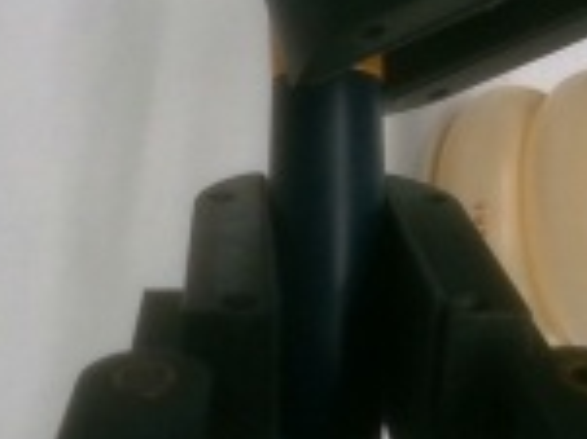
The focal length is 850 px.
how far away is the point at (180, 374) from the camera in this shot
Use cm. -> Close to 6.8 cm.
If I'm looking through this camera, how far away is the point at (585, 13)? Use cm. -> It's roughly 9.2 cm from the lens.
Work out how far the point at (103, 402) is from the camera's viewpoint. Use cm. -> 6.5 cm from the camera.
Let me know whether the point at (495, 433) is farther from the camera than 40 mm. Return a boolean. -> true
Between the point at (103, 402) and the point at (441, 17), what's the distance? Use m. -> Looks like 0.042 m.
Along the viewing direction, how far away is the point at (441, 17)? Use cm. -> It's about 7.2 cm away.
